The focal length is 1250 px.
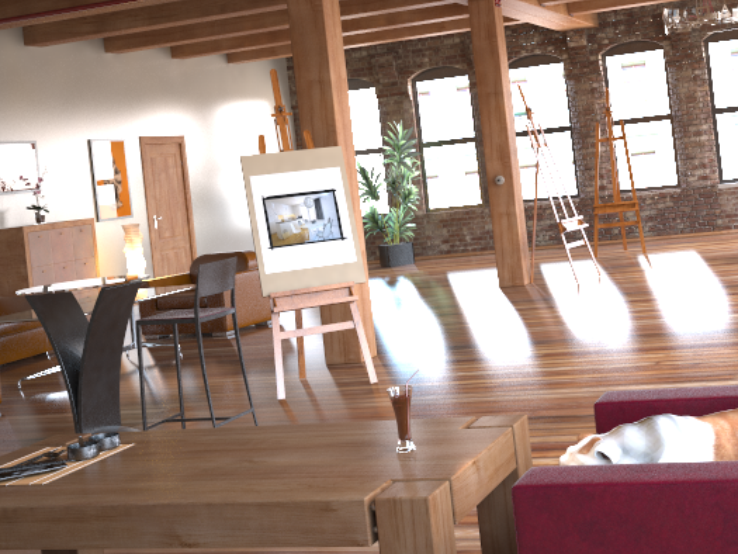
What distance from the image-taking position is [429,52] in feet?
60.1

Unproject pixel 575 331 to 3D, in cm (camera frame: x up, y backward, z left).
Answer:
(-41, -943, -157)

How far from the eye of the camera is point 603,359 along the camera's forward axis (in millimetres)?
8036

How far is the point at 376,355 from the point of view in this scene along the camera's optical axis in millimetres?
9404

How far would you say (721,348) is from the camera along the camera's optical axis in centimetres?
791

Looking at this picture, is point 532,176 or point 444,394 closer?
point 444,394

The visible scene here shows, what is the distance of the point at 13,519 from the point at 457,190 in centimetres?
1532

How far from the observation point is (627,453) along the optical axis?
3.25m

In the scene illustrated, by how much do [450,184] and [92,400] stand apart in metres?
12.0

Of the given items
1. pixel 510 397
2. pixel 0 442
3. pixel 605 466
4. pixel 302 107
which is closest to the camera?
pixel 605 466

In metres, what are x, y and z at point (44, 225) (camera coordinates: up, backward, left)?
(0.54, -13.03, 3.30)

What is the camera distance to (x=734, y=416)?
130 inches

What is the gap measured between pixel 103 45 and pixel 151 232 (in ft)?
7.68

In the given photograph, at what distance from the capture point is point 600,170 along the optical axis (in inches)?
692

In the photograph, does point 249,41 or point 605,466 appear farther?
point 249,41

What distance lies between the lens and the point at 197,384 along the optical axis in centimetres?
910

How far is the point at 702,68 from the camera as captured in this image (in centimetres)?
1689

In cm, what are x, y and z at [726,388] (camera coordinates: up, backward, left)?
(-33, -370, -107)

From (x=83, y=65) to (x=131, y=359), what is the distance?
483cm

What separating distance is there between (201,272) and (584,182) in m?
11.9

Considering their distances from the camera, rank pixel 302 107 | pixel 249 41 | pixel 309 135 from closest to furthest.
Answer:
pixel 309 135, pixel 302 107, pixel 249 41

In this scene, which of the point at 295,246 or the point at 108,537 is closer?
the point at 108,537

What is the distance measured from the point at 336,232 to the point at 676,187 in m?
10.1
